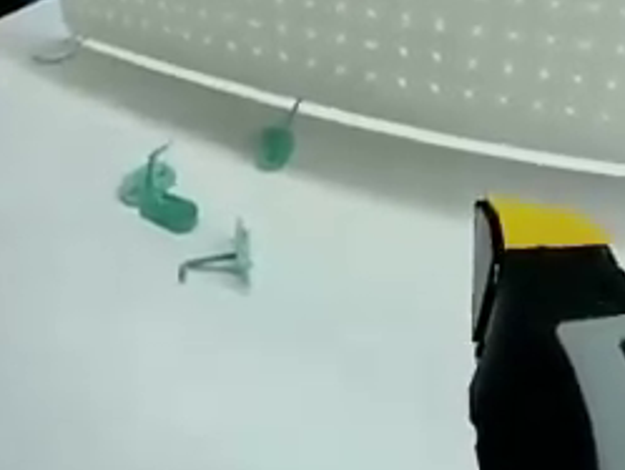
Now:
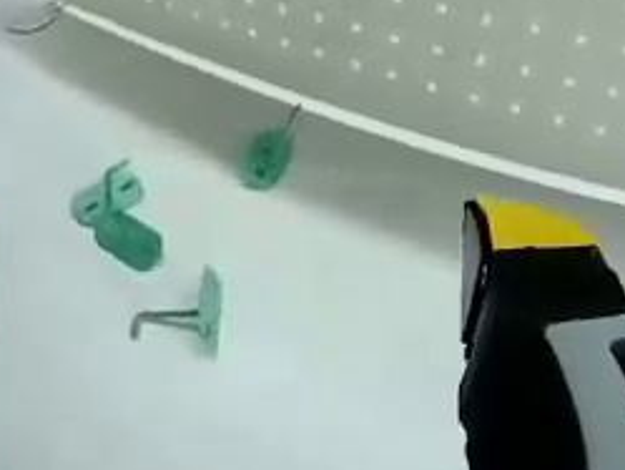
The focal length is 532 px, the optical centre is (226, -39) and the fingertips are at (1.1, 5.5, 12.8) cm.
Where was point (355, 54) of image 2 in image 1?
[341, 61]
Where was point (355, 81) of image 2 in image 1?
[342, 84]
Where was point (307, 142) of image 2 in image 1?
[306, 135]
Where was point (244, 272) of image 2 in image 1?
[266, 231]
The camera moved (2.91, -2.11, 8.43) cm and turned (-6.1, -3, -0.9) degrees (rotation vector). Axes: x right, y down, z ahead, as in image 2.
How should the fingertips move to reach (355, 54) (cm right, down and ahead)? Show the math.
Same point in image 1: (341, 61)
Lens distortion: small
Without the rotation = (341, 61) rotated by (6.1, 3, 0.9) degrees = (368, 6)
Disparity in y = 6 - 54 = -48 px
Pixels from centre = 6 - (-39) = 45 px
Depth = (focal length * move down - pixels from centre * move ahead) / disparity = (532 * (-2.11) - 45 * 8.43) / (-48) = (-1122.52 - 379.35) / (-48) = -1501.87 / (-48) = 31.3 cm
Right of the camera: about 7.8 cm
Down from the camera: about 5.6 cm
From the fingertips = (right, down, depth) - fingertips = (7.8, 5.6, 31.3) - (1.1, 5.5, 12.8) = (6.7, 0.1, 18.5) cm
Between the fingers? no
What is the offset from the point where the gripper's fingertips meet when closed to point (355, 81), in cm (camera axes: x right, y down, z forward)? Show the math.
Same point in image 1: (342, 84)
Lens distortion: small
Without the rotation = (342, 84) rotated by (6.1, 3, 0.9) degrees = (368, 29)
Disparity in y = 29 - 81 = -52 px
Pixels from centre = 29 - (-39) = 68 px
Depth = (focal length * move down - pixels from centre * move ahead) / disparity = (532 * (-2.11) - 68 * 8.43) / (-52) = (-1122.52 - 573.24) / (-52) = -1695.76 / (-52) = 32.6 cm
Right of the camera: about 8.2 cm
Down from the camera: about 7.7 cm
From the fingertips = (right, down, depth) - fingertips = (8.2, 7.7, 32.6) - (1.1, 5.5, 12.8) = (7.1, 2.2, 19.8) cm
Between the fingers? no
